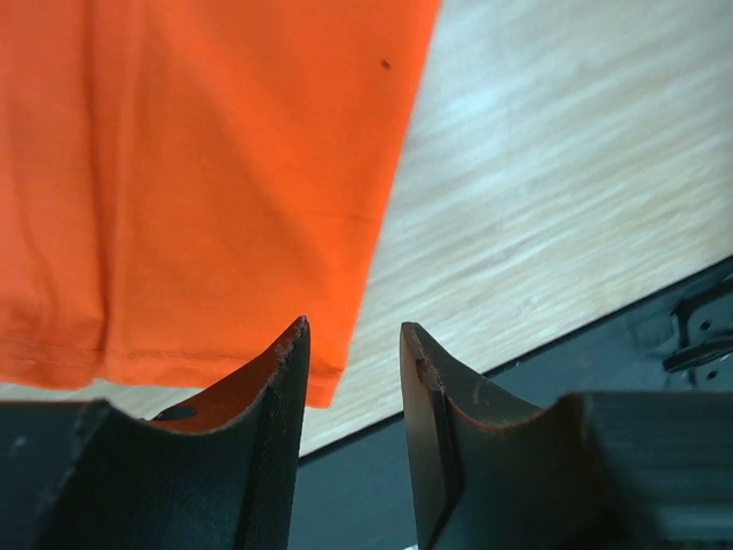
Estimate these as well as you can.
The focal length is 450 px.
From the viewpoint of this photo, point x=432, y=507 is 3.3 in away.
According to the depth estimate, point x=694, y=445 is 1.3 in from the camera.
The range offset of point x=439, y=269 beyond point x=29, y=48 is 2.6 in.
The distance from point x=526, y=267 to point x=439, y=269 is 1.9 in.
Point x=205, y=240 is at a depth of 8.0 in.
